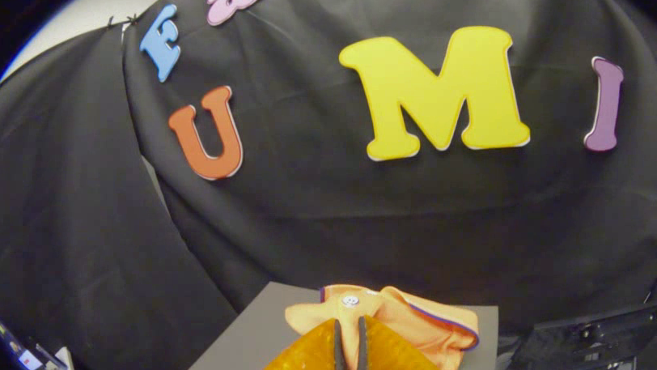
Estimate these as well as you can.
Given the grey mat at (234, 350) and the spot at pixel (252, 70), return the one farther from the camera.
the spot at pixel (252, 70)
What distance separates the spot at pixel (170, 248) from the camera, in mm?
approx. 827 mm
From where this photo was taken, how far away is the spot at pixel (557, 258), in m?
approx. 0.532 m
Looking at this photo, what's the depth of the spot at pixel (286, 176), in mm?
approx. 699 mm
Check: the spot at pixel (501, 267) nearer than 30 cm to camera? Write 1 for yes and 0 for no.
0
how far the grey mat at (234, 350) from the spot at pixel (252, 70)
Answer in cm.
approx. 67.8 cm
